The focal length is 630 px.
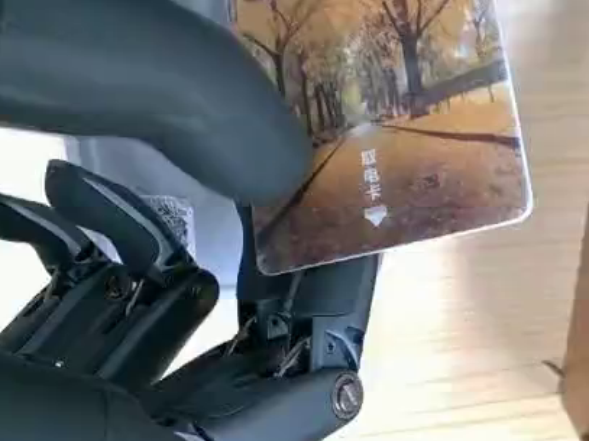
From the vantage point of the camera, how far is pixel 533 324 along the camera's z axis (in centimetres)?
22.3

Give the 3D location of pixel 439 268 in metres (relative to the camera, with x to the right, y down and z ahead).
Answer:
(0.050, 0.017, 0.215)

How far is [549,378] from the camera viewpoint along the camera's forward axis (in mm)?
232

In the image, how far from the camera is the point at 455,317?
22.3cm

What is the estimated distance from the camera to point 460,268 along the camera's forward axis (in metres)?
0.215

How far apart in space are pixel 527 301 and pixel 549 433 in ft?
0.208

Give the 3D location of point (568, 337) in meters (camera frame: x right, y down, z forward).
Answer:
(0.100, 0.043, 0.225)

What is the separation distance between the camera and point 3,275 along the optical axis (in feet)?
0.732

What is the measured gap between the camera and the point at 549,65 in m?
0.188

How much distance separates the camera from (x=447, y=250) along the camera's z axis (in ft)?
0.699

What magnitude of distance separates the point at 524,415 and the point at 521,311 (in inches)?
1.90

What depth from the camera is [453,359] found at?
0.754 ft

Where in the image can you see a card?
[376, 80]
